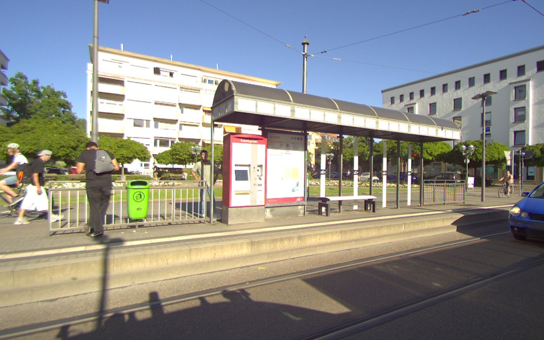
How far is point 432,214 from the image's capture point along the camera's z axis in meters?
7.61

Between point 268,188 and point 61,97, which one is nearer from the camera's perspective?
point 268,188

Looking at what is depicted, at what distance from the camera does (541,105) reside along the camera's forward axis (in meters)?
38.0

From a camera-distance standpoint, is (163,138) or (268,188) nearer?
(268,188)

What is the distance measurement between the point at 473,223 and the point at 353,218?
3.89 m

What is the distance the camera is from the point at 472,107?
45.3 metres

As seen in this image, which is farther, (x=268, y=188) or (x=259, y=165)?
(x=268, y=188)

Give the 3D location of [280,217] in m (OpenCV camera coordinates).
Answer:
(0.21, 1.15, 7.47)

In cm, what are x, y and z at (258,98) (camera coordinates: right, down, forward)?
(-26, -137, 581)

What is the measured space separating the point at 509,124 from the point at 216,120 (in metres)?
49.2

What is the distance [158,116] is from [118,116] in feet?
18.6

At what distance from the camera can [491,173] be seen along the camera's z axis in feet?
142

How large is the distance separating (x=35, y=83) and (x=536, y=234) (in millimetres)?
79513

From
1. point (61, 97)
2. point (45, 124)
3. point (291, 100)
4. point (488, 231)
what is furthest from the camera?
point (61, 97)

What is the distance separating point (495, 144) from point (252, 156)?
1566 inches

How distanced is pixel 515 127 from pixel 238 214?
161ft

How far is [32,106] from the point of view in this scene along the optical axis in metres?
59.7

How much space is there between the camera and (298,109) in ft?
20.4

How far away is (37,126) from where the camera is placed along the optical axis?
1077 inches

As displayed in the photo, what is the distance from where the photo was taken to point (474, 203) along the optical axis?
1043 cm

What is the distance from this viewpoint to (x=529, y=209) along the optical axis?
6.46 metres

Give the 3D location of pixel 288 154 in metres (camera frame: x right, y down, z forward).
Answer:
(0.45, -0.38, 7.62)

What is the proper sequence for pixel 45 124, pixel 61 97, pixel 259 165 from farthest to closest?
pixel 61 97 > pixel 45 124 > pixel 259 165
